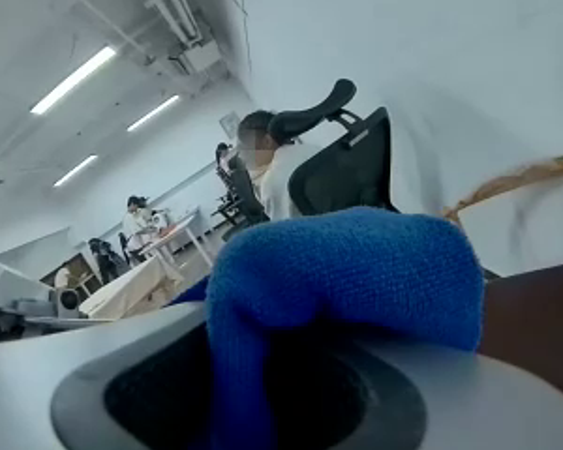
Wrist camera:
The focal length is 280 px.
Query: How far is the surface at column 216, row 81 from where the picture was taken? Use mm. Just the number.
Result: 4863
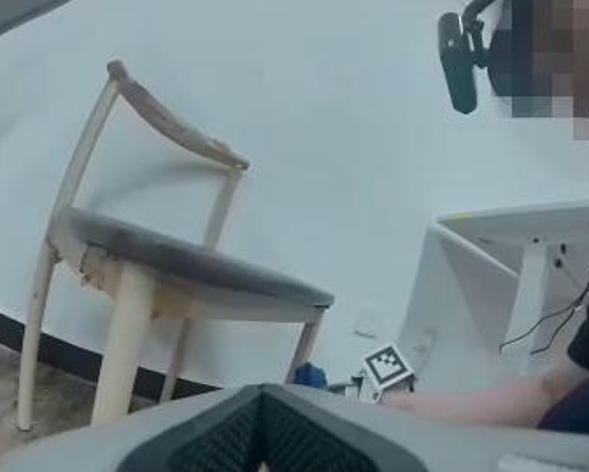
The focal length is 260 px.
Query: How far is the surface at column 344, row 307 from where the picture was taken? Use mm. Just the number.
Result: 754
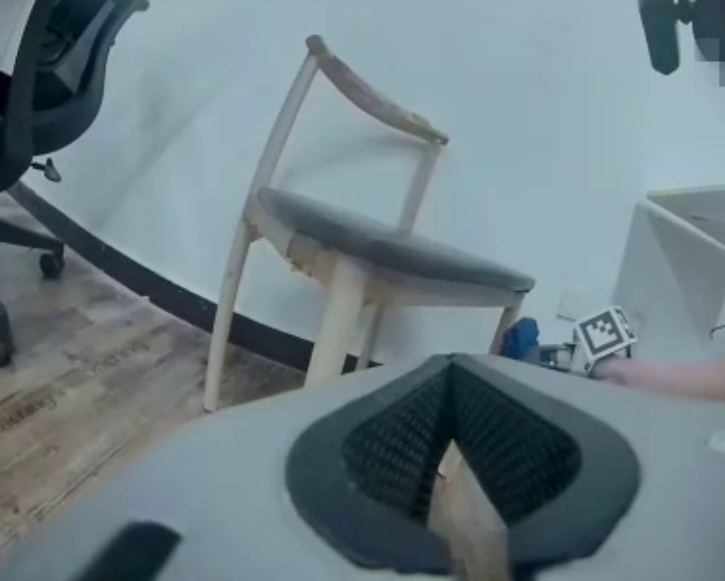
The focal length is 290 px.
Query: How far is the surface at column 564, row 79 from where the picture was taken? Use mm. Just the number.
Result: 538
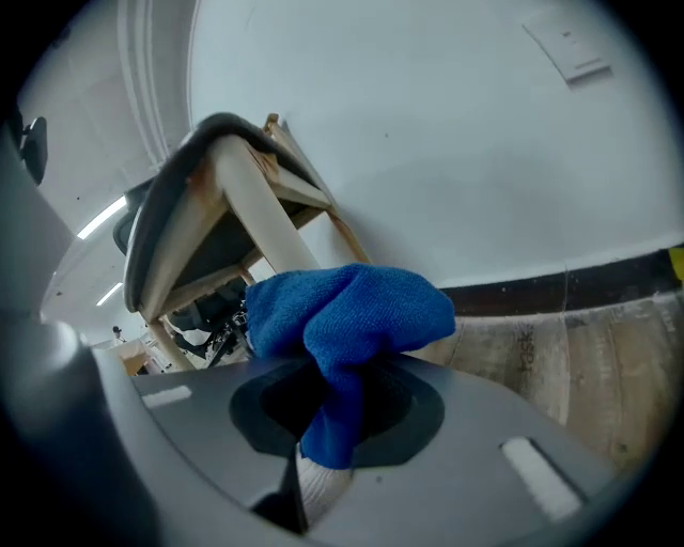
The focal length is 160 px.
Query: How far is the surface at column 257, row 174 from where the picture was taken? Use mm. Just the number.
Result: 93
